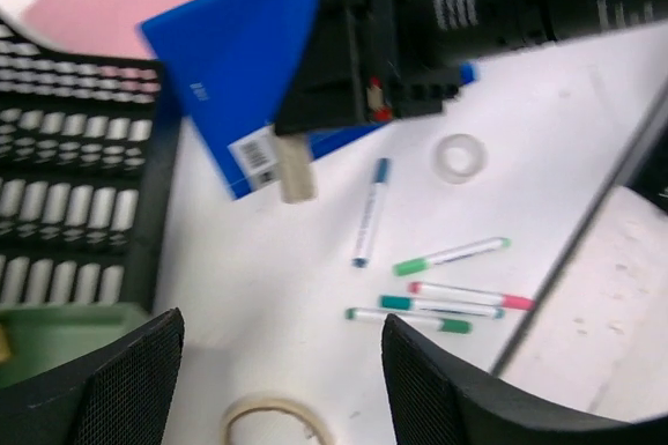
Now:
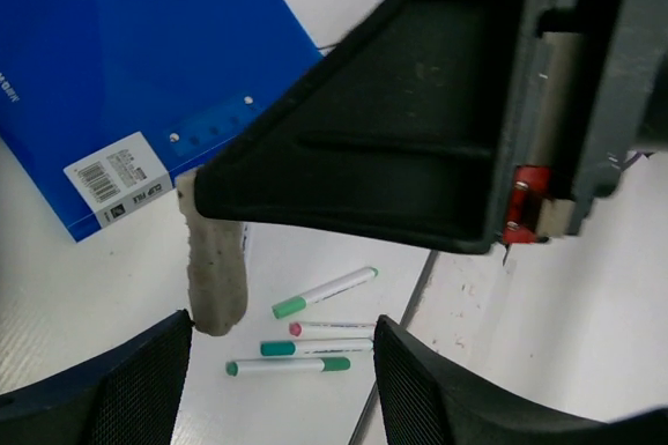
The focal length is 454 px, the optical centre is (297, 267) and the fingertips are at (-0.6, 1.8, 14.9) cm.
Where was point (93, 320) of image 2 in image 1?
[240, 260]
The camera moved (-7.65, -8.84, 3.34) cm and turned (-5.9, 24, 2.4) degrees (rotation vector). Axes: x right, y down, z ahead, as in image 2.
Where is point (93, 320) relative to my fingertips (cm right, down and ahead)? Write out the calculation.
In image 1: (240, 260)
Lens distortion: small
With the camera's turn undone = (240, 260) rotated by (5.9, -24, -2.4) degrees = (20, 215)
Shift in y = 215 − 320 = -105 px
Pixels from centre = 215 − 267 = -52 px
Depth = (focal length × move down − pixels from centre × move ahead) ÷ shift = (454 × (-8.84) − (-52) × 3.34) ÷ (-105) = (-4013.36 − (-173.68)) ÷ (-105) = -3839.68 ÷ (-105) = 36.6 cm
Right of the camera ≈ -16.6 cm
Down from the camera ≈ 4.3 cm
From the fingertips = (right, down, depth) − fingertips = (-16.6, 4.3, 36.6) − (-0.6, 1.8, 14.9) = (-16.0, 2.5, 21.7) cm
If I closed now, would that point be between the fingertips? no
